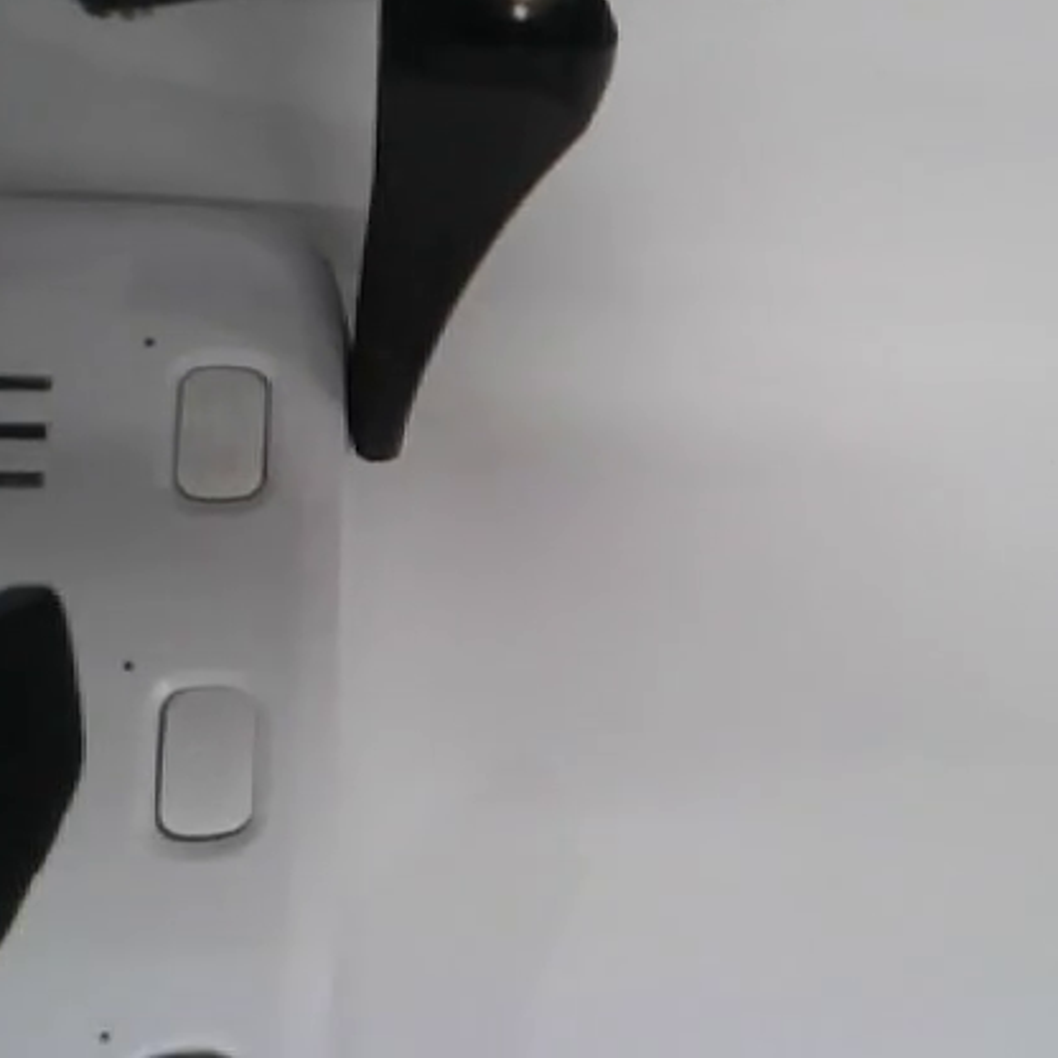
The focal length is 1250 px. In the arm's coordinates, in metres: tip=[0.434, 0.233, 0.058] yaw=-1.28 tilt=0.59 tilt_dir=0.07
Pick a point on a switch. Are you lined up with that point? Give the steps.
Switch: at (207, 726)
Going straight down, the gripper lands at: (506, 715)
Gap right in the picture: about -0.041 m
Gap up in the picture: about 0.000 m
Picture right, in the arm's axes = (cos(yaw), sin(yaw)) = (cos(-1.28), sin(-1.28)) = (0.287, -0.958)
Picture up, in the arm's axes = (-sin(yaw), cos(yaw)) = (0.958, 0.287)
Move = gap right * picture right + gap up * picture up = -0.041 * (0.287, -0.958) + 0.000 * (0.958, 0.287) = (-0.012, 0.039) m
Target = tip + move = (0.434, 0.233) + (-0.012, 0.039) = (0.422, 0.272) m
Length of the move = sqrt((-0.012)^2 + 0.039^2) = 0.041 m
Lined up (within 0.02 m)? 0.041 >= 0.02, so no
